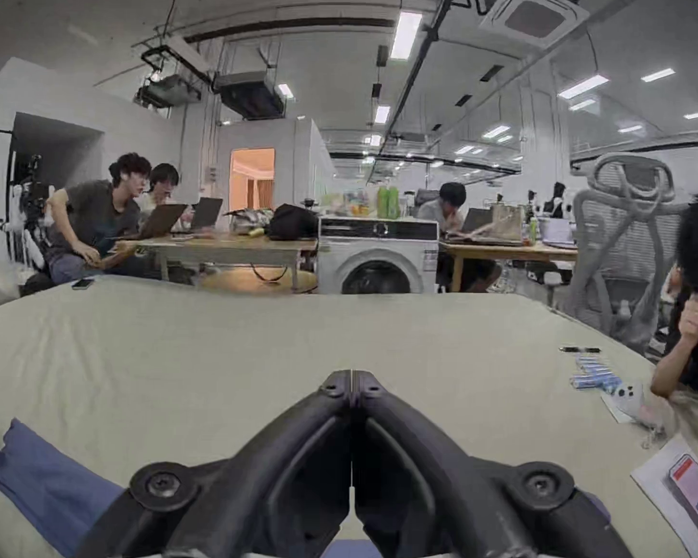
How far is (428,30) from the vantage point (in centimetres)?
265.0

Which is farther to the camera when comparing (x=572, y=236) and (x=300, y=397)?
(x=572, y=236)

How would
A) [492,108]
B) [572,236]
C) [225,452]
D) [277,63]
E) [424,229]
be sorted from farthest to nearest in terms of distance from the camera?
[492,108]
[277,63]
[572,236]
[424,229]
[225,452]

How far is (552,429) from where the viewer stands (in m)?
0.297

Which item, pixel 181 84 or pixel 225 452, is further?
pixel 181 84

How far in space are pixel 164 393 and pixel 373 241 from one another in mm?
1067

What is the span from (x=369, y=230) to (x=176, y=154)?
19.165ft

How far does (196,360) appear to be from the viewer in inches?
18.84

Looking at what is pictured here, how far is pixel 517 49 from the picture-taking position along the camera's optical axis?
391.3cm

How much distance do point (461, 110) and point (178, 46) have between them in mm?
8023

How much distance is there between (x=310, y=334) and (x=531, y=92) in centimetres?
734.6

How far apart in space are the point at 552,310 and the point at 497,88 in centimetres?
722.2

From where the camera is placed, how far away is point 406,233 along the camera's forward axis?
4.154 ft

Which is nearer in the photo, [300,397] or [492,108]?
[300,397]

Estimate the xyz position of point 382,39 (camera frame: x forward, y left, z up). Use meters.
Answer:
(4.516, -0.773, 5.402)

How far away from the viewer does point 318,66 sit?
549.5cm

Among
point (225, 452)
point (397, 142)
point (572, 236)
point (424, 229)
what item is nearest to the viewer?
point (225, 452)

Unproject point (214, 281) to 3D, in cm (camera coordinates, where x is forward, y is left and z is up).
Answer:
(160.3, 85.8, -2.8)

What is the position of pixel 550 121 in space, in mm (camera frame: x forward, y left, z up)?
(4524, -4792, 3600)

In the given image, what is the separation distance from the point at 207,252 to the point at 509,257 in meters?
1.453

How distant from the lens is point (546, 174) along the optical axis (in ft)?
15.906

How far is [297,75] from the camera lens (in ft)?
18.787

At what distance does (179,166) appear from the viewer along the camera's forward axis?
490.9 cm
